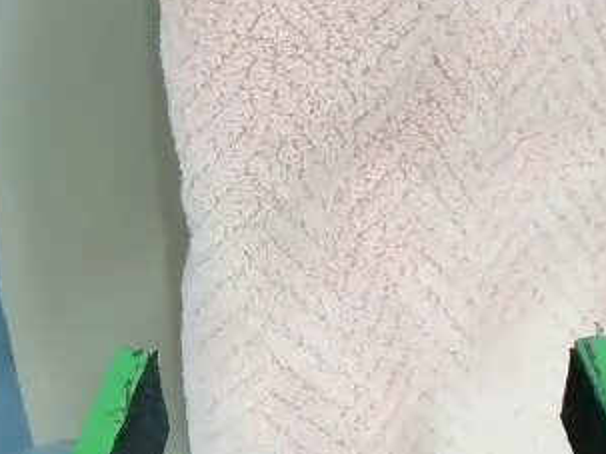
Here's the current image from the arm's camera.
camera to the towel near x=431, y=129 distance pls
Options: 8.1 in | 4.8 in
8.1 in
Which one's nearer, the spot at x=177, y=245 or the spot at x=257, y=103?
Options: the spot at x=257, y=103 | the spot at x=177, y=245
the spot at x=257, y=103
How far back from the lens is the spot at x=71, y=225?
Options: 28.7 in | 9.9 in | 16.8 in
9.9 in
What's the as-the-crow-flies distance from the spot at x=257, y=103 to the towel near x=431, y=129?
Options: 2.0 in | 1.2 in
2.0 in
